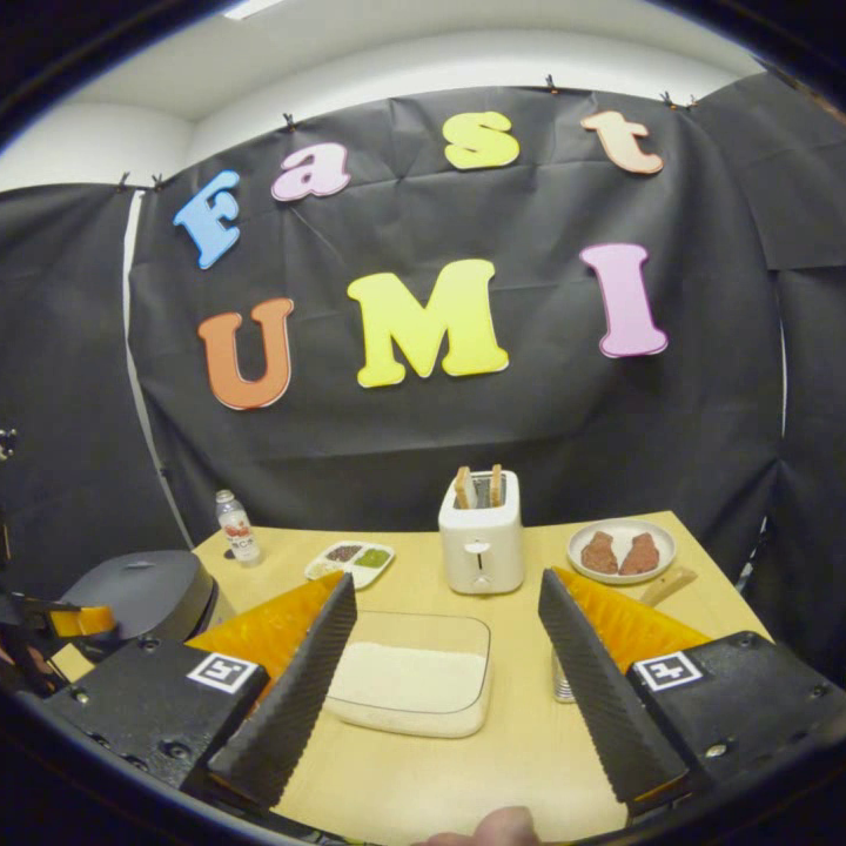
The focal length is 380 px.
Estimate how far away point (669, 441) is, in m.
0.798
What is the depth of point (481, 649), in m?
0.427
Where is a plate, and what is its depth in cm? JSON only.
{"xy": [623, 530], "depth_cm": 65.6}
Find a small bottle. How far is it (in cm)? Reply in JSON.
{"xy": [232, 512], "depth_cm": 65.6}
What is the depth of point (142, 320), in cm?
78.0
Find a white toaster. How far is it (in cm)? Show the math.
Location: (477, 530)
Edges: (440, 535), (521, 530)
Apparent size = sqrt((521 - 440)^2 + (535 - 530)^2) = 81 px
Physical size: about 12.2 cm
Distance from the camera = focal length * physical size / apparent size = 380 * 12.2 / 81 = 57.2 cm
